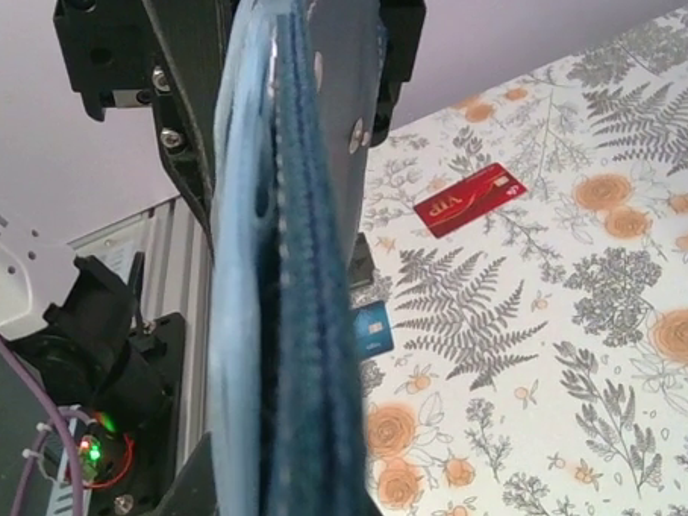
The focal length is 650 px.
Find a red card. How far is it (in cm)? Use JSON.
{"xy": [488, 188], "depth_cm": 56.4}
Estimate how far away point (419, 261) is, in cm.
53.9
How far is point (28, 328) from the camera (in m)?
0.435
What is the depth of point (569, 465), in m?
0.369
